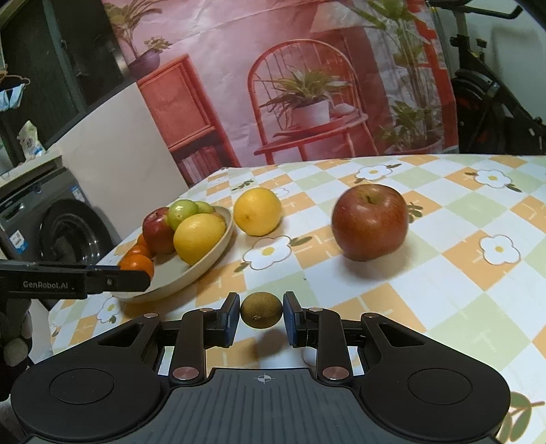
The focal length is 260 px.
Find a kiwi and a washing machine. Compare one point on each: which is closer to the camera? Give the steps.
Kiwi: at (261, 310), depth ≈ 13.0 cm
Washing machine: at (51, 225), depth ≈ 83.7 cm
Comparison: 13.0 < 83.7
Closer to the camera: kiwi
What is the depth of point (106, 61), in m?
0.96
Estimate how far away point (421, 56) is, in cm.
69.6
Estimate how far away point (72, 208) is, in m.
0.98
